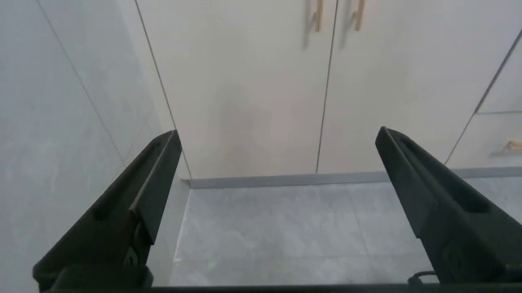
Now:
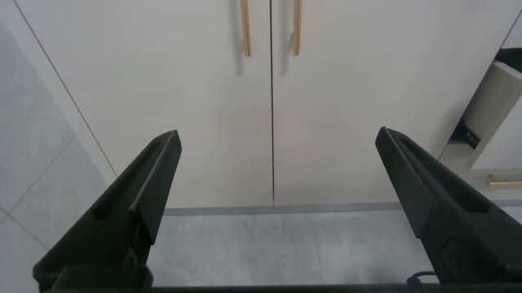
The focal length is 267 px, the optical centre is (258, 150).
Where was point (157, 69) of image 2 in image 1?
[237, 43]
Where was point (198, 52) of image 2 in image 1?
[274, 28]
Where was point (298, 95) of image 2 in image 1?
[352, 67]
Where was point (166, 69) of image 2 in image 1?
[245, 43]
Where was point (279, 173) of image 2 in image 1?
[325, 141]
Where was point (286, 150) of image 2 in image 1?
[335, 118]
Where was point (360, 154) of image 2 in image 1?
[398, 122]
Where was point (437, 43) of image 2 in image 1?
[473, 19]
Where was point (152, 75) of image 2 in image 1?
[231, 48]
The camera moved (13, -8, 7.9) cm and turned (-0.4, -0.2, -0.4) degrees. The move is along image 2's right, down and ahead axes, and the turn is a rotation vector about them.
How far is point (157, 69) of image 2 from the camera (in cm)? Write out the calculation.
In image 1: (237, 43)
Lens distortion: small
Corrected for the turn = (237, 43) rotated by (0.4, 0.2, 0.4) degrees = (239, 41)
Disparity in x = 239 − 157 = 82 px
Pixels from centre = 239 − 258 = -19 px
Depth = (focal length × move right − pixels from centre × move ahead) ÷ disparity = (267 × 13 − (-19) × 7.9) ÷ 82 = (3471 − (-150.1)) ÷ 82 = 3621.1 ÷ 82 = 44.2 cm
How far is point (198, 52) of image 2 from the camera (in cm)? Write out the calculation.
In image 1: (274, 28)
Lens distortion: small
Corrected for the turn = (274, 28) rotated by (0.4, 0.2, 0.4) degrees = (276, 26)
Disparity in x = 276 − 198 = 78 px
Pixels from centre = 276 − 258 = 18 px
Depth = (focal length × move right − pixels from centre × move ahead) ÷ disparity = (267 × 13 − 18 × 7.9) ÷ 78 = (3471 − 142.2) ÷ 78 = 3328.8 ÷ 78 = 42.7 cm
